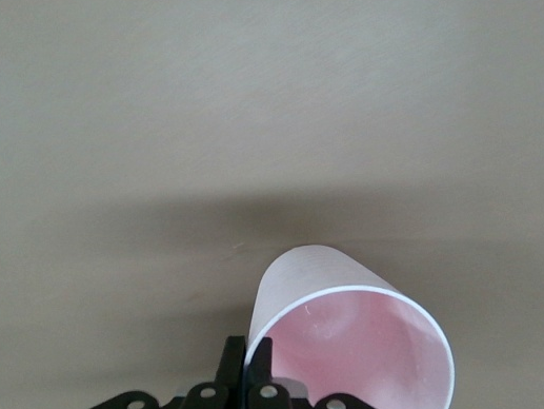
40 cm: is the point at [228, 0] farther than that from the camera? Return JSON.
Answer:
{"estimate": false}
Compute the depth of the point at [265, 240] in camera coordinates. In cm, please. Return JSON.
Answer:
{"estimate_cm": 22.6}
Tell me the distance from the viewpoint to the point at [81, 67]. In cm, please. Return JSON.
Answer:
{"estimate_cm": 21.4}
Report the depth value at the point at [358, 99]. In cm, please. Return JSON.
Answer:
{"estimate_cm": 21.4}
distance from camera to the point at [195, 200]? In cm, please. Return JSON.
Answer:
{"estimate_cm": 22.3}
